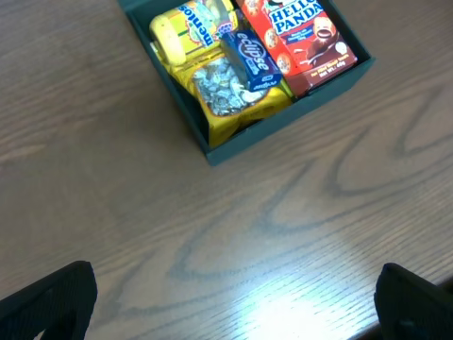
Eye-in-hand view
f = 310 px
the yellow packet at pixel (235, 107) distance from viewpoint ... 34.3 centimeters
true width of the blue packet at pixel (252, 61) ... 3.9 centimeters
